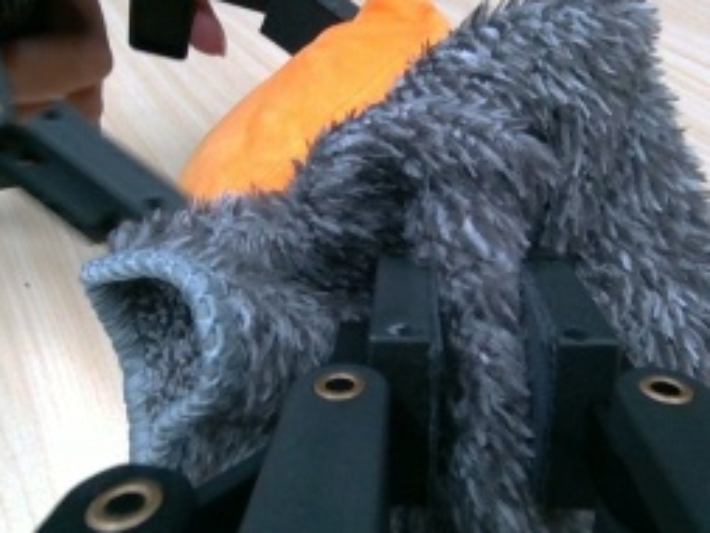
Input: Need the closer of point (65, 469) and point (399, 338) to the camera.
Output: point (399, 338)
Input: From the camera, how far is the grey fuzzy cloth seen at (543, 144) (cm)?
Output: 8.9
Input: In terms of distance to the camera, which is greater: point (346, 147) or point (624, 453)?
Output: point (346, 147)
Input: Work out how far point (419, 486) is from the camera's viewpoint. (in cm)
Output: 7.5
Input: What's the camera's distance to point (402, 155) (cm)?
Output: 8.6
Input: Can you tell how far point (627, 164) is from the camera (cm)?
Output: 9.4
